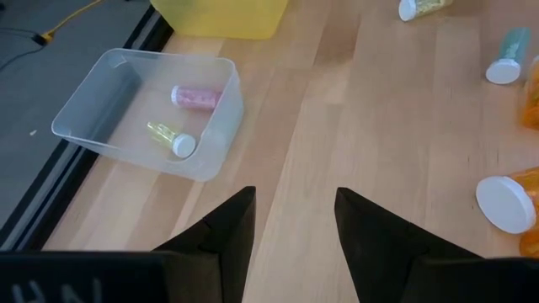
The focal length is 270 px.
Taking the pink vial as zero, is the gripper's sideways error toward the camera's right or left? right
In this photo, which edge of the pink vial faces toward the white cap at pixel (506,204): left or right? right
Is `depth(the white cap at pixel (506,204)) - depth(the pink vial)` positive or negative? negative
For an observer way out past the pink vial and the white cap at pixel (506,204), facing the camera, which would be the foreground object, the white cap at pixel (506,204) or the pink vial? the pink vial
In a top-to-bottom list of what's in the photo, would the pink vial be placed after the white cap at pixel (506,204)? no
